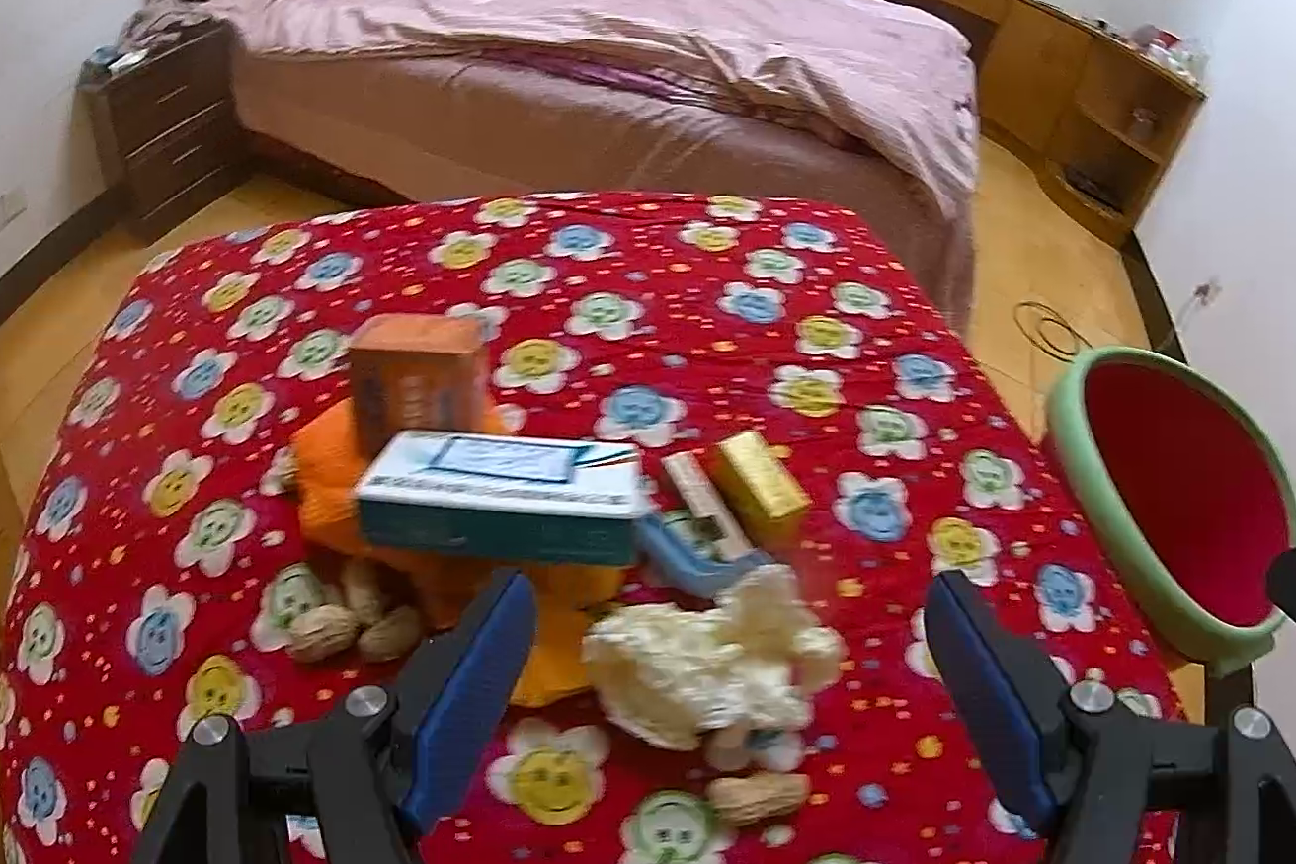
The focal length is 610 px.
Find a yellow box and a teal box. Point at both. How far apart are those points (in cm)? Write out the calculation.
Yellow box: at (752, 477), depth ≈ 23.2 cm
Teal box: at (439, 491), depth ≈ 16.4 cm
Gap in the image plane ≈ 9.4 cm
Depth gap = 23.2 - 16.4 = 6.8 cm
Distance = sqrt(gap in the image plane^2 + depth gap^2) = sqrt(9.4^2 + 6.8^2) = 11.6 cm
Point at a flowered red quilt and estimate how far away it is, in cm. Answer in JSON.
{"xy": [658, 321], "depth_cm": 32.4}
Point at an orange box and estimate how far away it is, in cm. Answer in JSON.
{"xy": [417, 370], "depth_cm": 19.2}
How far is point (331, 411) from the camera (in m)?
0.216
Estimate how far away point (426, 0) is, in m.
1.010
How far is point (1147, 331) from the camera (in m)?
1.712
